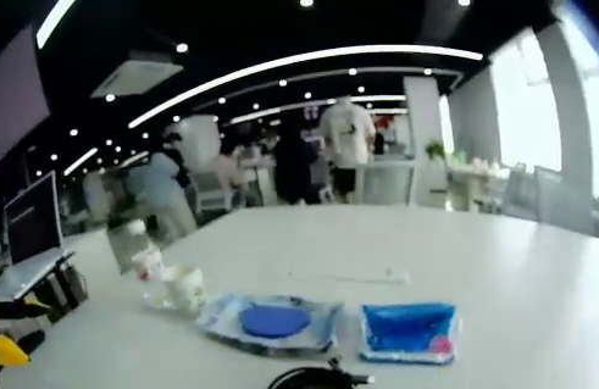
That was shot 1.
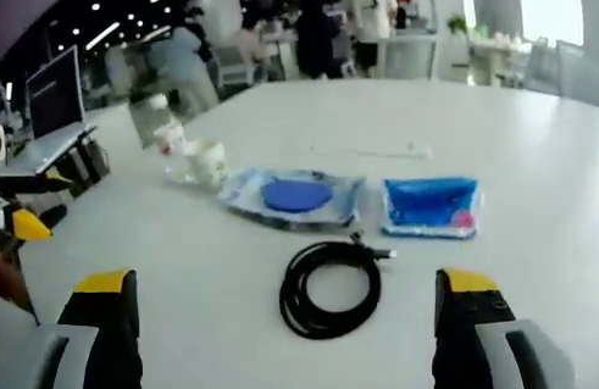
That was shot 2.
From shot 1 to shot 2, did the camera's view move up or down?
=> down
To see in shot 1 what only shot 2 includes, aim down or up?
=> down
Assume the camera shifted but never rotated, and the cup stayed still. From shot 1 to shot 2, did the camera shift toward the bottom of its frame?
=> yes
